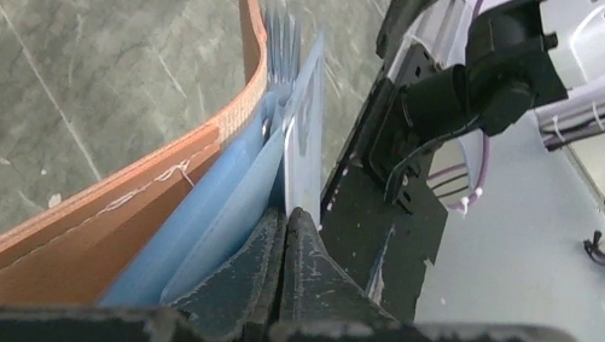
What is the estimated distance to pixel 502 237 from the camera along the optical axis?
566 mm

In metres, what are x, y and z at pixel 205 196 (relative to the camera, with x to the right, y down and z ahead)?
(-0.019, 0.005, 0.106)

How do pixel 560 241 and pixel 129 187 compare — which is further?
pixel 560 241

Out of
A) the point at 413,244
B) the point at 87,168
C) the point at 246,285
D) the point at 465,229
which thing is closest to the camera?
the point at 246,285

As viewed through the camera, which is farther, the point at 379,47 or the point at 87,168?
the point at 87,168

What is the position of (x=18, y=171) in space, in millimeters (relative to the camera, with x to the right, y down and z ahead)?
(-133, 0, 246)

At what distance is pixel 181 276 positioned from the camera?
9.9 cm

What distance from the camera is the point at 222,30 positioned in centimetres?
36.7

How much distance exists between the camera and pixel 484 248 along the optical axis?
532mm

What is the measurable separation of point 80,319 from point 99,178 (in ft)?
0.836

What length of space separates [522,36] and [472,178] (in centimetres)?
19.6

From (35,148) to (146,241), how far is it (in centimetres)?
18.0

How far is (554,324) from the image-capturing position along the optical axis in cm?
59.2

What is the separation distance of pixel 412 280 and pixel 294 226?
0.320 meters

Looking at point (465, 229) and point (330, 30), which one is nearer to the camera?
point (330, 30)

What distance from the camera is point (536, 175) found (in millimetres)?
689

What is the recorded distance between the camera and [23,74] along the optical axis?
10.28 inches

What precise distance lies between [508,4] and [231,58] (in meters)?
0.227

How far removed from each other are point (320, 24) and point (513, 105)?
175mm

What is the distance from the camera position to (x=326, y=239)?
374mm

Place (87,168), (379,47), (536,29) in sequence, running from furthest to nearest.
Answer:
(536,29), (87,168), (379,47)

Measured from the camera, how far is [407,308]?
408mm

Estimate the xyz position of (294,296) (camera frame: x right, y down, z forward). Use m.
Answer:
(-0.001, 0.020, 0.085)
